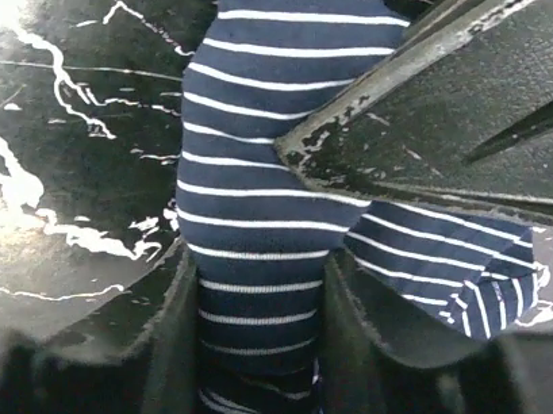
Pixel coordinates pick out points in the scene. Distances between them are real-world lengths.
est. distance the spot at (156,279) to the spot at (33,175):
5.3 centimeters
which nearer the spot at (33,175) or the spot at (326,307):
the spot at (326,307)
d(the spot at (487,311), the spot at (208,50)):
11.6 centimeters
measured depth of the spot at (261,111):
10.7 centimeters
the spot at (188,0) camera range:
12.4 centimeters
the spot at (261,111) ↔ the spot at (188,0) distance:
4.0 centimeters
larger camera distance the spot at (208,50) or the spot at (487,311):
the spot at (487,311)
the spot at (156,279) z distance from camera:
10.0 centimeters
